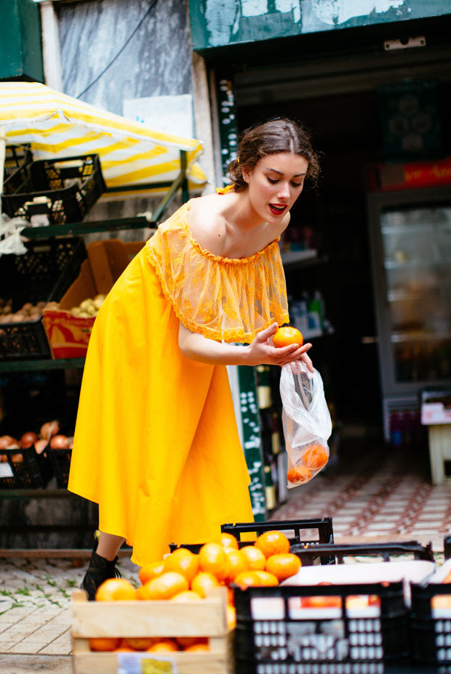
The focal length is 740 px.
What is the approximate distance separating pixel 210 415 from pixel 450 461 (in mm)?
3888

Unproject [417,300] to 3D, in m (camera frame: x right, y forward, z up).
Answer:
(2.22, 8.58, 0.43)

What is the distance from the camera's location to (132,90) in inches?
190

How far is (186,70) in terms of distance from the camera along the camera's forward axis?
4.71 meters

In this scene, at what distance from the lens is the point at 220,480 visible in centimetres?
321

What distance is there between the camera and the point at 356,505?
5.56 m

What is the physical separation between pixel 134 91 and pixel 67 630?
128 inches

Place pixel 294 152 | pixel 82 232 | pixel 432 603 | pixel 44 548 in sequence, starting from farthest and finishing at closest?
pixel 44 548, pixel 82 232, pixel 294 152, pixel 432 603

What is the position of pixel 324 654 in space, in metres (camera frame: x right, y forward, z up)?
(0.25, 1.85, -0.78)

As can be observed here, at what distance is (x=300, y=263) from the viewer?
6.74m

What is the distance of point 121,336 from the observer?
3147mm

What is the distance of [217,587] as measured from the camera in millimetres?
1993

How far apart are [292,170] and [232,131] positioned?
7.43ft

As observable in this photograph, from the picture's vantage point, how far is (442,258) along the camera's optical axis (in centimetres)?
852

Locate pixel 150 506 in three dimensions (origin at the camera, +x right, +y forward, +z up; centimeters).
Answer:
(-30, 298, -68)

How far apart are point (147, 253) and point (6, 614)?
6.73 ft

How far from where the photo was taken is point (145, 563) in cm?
291

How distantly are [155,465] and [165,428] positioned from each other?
0.15 meters

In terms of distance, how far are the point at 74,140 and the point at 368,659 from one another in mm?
3391

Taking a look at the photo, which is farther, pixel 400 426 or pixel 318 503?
pixel 400 426

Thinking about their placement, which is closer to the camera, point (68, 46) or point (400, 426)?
point (68, 46)

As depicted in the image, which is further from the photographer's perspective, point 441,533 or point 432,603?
point 441,533

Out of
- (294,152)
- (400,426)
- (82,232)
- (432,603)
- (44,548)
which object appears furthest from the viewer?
(400,426)
